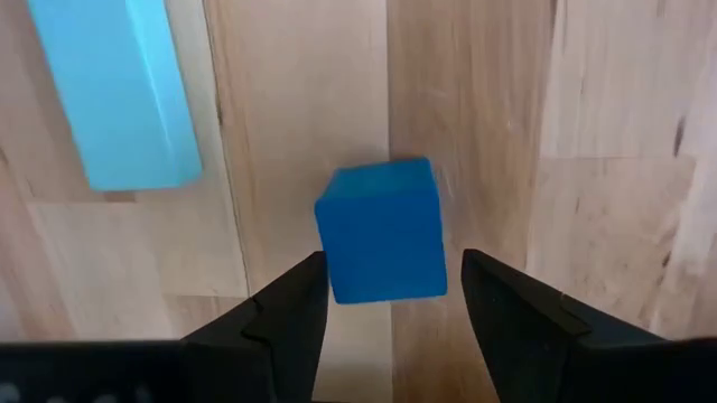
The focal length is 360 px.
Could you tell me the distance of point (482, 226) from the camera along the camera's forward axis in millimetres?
121

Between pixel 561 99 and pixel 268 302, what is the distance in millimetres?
97

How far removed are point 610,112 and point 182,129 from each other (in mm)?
128

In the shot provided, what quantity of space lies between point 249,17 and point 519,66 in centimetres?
7.9

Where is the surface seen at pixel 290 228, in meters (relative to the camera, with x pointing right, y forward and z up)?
(-0.026, 0.128, -0.009)

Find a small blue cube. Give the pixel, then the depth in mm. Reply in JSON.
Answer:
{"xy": [381, 228], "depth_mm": 92}

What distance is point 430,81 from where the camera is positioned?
0.348ft

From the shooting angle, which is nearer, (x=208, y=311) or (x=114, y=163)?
(x=114, y=163)

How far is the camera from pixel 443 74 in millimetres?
105

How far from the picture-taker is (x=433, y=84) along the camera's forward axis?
106 millimetres

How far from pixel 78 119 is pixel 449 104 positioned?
0.351 feet

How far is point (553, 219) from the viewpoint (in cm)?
11.8

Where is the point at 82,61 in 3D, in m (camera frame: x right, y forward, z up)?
(-0.076, 0.096, 0.038)

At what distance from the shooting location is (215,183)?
0.12 meters

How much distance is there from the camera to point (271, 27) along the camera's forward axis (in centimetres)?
10.5

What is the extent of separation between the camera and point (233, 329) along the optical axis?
61 millimetres

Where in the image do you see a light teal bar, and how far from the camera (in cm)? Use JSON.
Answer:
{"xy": [113, 90], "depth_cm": 9.9}

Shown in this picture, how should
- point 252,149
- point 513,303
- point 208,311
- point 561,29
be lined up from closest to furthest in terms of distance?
1. point 513,303
2. point 561,29
3. point 252,149
4. point 208,311

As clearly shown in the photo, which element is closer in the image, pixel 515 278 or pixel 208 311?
pixel 515 278
